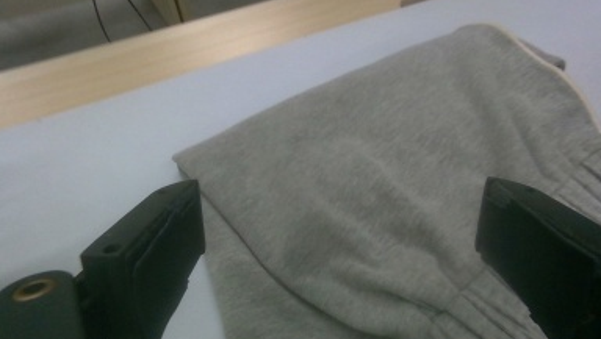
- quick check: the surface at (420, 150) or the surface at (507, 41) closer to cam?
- For the surface at (420, 150) versus the surface at (507, 41), closer to the camera is the surface at (420, 150).
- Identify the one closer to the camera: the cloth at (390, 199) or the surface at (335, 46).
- Of the two, the cloth at (390, 199) and the surface at (335, 46), the one nearest the camera is the cloth at (390, 199).
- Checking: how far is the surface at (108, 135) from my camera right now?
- The surface at (108, 135) is at a depth of 21.5 cm.
